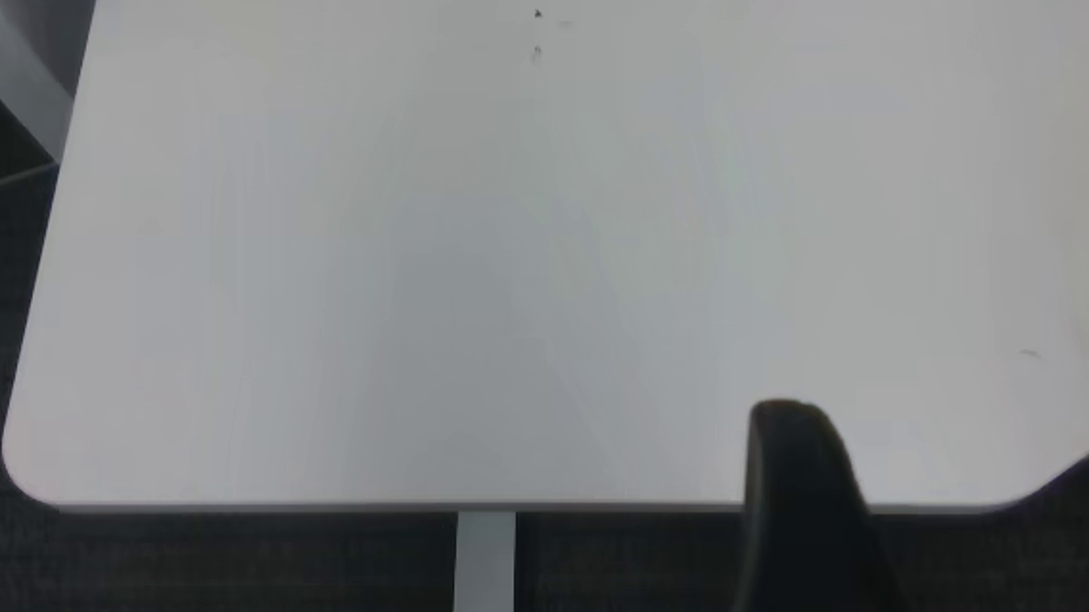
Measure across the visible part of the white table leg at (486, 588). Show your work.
True size ≈ 6.2 cm
Edge pixels: (455, 588), (513, 589)
Size in pixels = √((513 − 455)² + (589 − 588)²) = 58 px
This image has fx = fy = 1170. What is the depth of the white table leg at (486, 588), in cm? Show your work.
Distance = focal length × true size / size in pixels = 1170 × 6.2 / 58 = 125.1 cm
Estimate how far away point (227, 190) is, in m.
0.55
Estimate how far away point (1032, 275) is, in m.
0.51
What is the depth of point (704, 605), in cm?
128.0
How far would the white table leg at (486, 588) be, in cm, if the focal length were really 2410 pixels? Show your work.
Distance = focal length × true size / size in pixels = 2410 × 6.2 / 58 = 257.6 cm
